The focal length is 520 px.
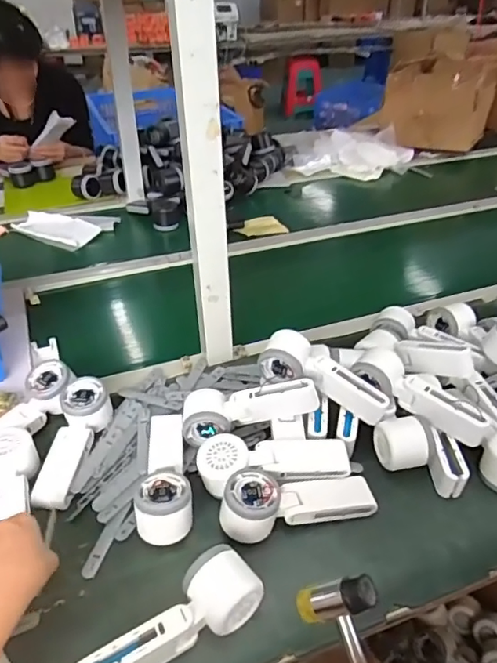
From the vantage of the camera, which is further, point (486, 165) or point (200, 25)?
point (486, 165)

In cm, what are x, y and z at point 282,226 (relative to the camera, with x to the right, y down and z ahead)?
(7.8, -24.0, 120.2)

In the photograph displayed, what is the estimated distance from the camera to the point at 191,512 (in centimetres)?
56.2

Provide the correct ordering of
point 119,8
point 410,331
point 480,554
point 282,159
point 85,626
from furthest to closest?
point 282,159 > point 119,8 > point 410,331 > point 480,554 > point 85,626

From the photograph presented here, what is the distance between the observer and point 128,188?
131.7 cm

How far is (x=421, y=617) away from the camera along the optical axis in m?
0.918

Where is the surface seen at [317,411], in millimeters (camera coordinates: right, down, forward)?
(85, 99, 650)

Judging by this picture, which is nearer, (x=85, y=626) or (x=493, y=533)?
(x=85, y=626)

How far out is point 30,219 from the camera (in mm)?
1219

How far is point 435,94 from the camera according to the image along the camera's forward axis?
1.520m

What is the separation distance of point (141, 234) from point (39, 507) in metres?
0.845

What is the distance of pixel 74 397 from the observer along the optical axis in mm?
662

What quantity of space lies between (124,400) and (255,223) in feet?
2.105

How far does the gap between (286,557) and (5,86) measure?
1.565 metres

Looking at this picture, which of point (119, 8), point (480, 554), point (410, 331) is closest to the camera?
point (480, 554)

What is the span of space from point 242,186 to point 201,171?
756 mm

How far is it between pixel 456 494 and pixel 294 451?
0.188 metres

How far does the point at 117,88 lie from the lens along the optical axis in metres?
1.185

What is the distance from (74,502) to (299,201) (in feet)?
3.542

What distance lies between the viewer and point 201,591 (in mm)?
464

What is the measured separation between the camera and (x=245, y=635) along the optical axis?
0.479 m

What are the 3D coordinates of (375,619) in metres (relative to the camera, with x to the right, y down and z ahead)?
(0.120, 0.272, 0.495)

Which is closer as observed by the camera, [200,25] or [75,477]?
[200,25]
